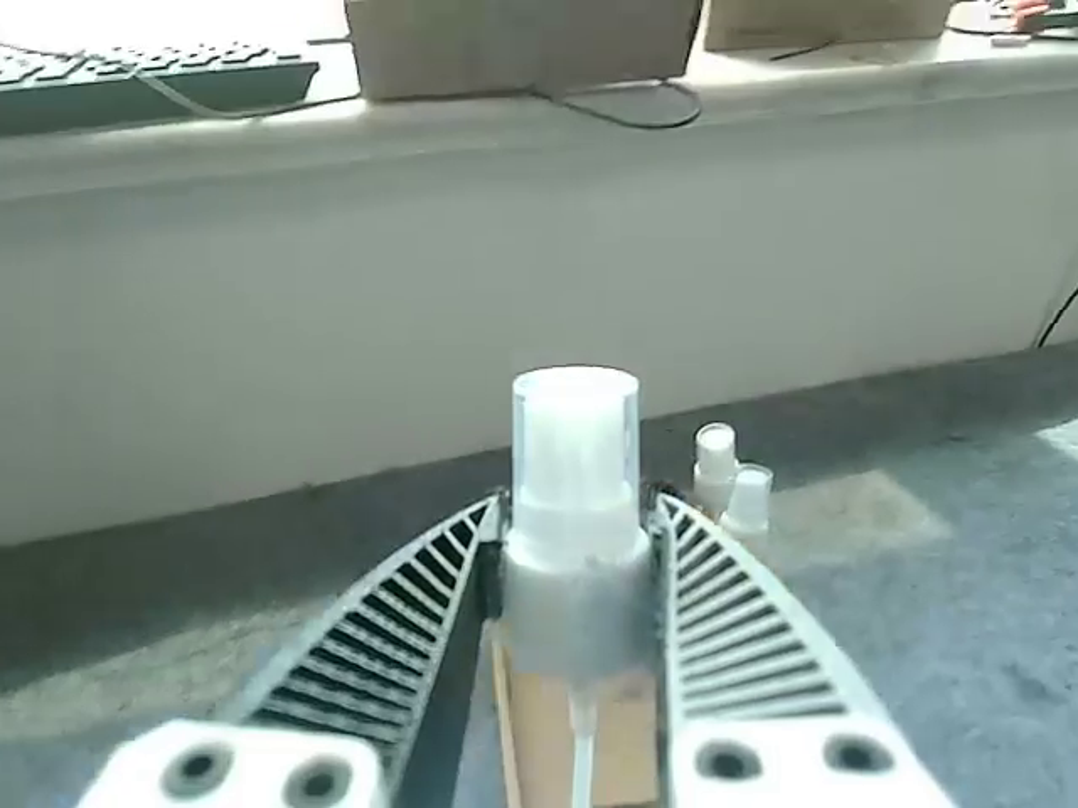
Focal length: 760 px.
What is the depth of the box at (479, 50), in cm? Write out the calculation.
Actual size ≈ 18.8 cm
Endpoints: (354, 50), (688, 50)
Size in the image = 688 − 354 = 334 px
Distance from the camera = focal length × actual size / size in the image = 760 × 18.8 / 334 = 42.8 cm
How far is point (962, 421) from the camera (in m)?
0.568
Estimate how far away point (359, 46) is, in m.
0.408
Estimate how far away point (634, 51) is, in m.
0.434
